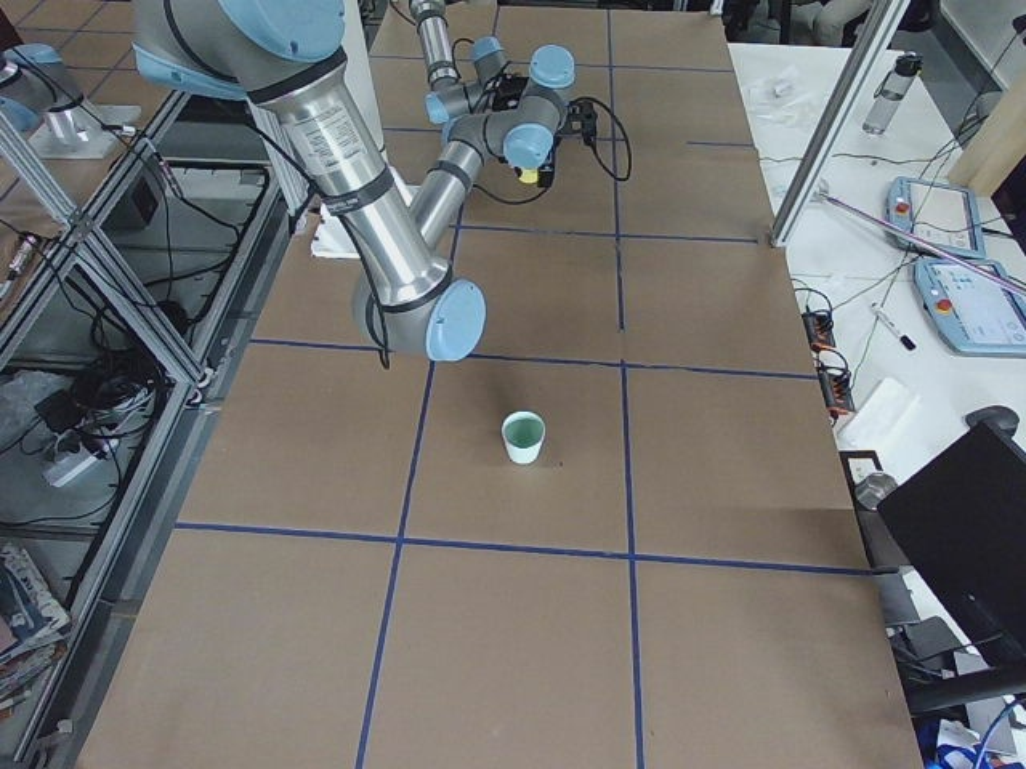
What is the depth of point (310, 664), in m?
0.911
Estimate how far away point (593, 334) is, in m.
1.286
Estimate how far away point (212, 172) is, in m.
2.786
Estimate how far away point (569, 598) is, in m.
0.967
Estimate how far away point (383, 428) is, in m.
1.149
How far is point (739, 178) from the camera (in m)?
1.594
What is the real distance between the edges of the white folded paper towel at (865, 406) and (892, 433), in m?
0.076
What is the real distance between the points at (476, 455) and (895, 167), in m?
1.601
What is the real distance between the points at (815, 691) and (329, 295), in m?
1.184
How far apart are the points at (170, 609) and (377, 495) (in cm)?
36.6
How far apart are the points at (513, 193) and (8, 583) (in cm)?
169.1
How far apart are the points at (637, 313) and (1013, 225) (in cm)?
129.3
